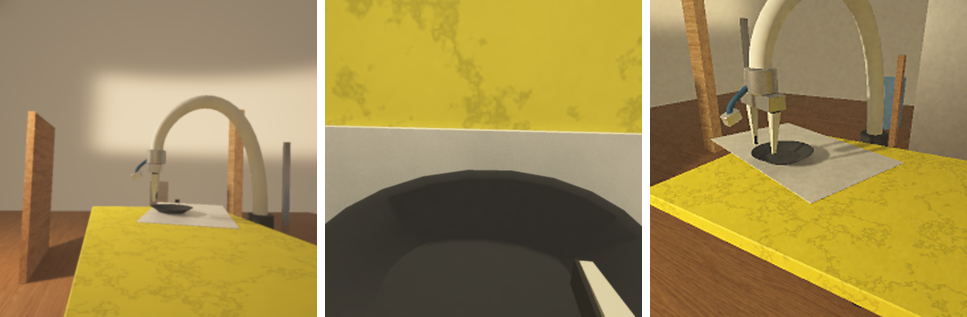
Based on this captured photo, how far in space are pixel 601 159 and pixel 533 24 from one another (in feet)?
0.191

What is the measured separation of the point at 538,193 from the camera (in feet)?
0.403

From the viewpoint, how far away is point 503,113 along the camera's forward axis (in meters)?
0.131

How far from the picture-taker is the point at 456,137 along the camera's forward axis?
0.434 ft

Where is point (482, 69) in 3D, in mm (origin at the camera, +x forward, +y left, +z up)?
(124, 0, 32)

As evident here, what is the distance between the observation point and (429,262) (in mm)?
150

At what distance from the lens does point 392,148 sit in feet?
0.434

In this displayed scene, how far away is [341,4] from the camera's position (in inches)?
4.44

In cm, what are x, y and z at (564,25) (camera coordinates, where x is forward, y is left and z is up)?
(12.0, -2.8, 4.6)

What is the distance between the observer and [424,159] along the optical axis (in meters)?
0.135

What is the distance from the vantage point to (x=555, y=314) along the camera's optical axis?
0.167 m

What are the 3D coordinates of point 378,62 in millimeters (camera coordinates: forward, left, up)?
(121, 37, 34)

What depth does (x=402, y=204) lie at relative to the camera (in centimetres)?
12.2
